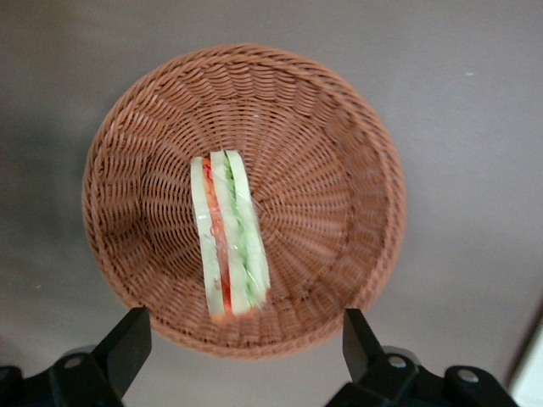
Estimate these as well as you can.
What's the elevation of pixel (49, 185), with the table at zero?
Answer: 0.0 centimeters
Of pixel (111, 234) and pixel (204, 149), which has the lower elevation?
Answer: pixel (204, 149)
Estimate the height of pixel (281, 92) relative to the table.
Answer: 2.9 centimeters
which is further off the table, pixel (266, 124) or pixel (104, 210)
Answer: pixel (104, 210)
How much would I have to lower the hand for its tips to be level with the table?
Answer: 19.5 centimeters
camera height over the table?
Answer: 34.3 centimeters
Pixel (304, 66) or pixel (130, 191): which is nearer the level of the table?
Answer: pixel (130, 191)
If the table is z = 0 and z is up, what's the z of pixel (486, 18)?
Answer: 0.0 centimeters
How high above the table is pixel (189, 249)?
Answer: 1.6 centimeters
